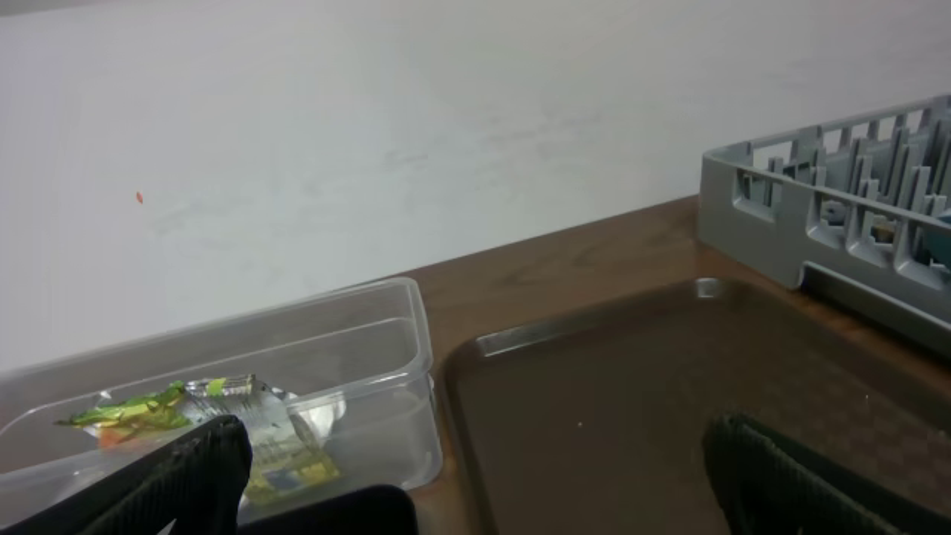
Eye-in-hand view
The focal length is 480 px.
Tell me whether the brown tray at <586, 393> sits left of the fingers. True or false?
False

the depth at the brown tray at <586, 393>?
36.8cm

